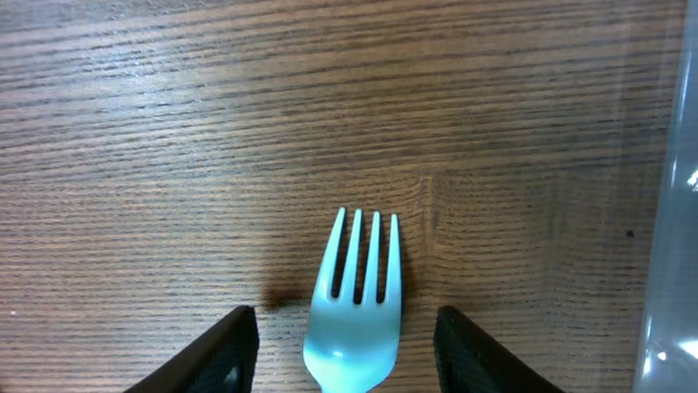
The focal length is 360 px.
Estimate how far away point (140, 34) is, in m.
0.09
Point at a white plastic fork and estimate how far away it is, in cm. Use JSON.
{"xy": [352, 336], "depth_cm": 9.5}
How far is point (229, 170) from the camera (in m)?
0.10
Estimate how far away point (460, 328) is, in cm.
7.8
